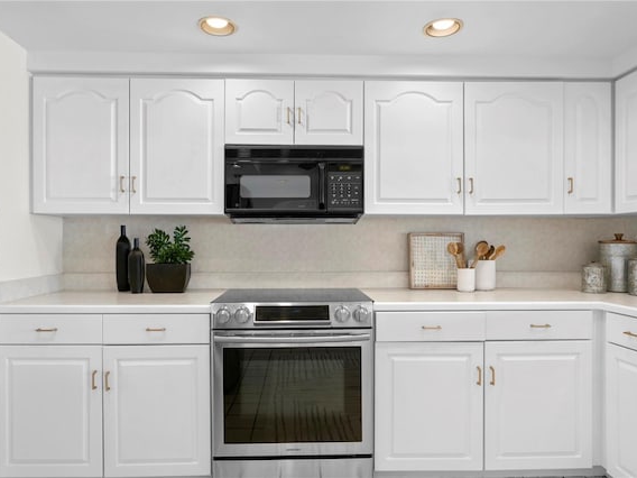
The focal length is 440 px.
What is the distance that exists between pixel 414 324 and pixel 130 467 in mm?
1470

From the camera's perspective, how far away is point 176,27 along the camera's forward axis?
2036mm

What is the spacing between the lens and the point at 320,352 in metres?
2.07

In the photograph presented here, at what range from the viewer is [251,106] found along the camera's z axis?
2.36m

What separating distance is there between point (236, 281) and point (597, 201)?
6.89 feet

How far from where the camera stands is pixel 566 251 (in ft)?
9.15

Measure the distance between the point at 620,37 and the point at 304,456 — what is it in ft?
8.19

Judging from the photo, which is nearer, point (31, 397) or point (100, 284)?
point (31, 397)

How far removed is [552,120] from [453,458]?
1.82m

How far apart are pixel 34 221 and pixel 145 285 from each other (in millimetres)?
678

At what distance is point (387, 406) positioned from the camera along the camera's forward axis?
210 cm

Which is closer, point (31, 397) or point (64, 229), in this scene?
point (31, 397)

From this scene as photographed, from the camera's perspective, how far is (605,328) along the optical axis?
2.11 metres

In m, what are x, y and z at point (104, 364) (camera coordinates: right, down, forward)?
(-0.98, 0.57, 2.03)

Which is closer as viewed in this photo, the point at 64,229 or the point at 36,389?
the point at 36,389

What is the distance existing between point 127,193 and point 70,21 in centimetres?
83

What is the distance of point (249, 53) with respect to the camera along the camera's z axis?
2.32 metres

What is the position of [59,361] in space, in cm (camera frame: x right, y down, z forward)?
(-118, 56, 202)

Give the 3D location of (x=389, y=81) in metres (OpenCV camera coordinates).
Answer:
(0.38, -0.85, 2.40)

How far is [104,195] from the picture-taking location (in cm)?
235

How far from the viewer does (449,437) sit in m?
2.10
